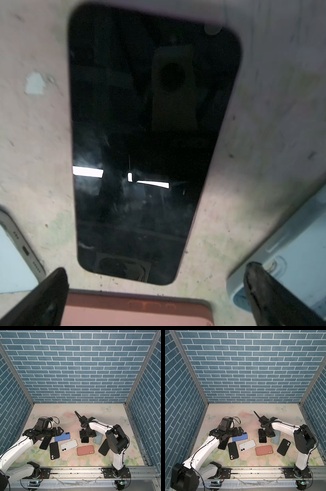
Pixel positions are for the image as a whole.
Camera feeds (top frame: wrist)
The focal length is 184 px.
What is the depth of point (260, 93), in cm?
8.6
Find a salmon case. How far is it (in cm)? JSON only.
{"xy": [138, 308], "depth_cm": 14.6}
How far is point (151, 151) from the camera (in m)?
0.10
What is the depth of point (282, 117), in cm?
8.9
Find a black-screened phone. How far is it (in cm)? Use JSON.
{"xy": [152, 141], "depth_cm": 9.7}
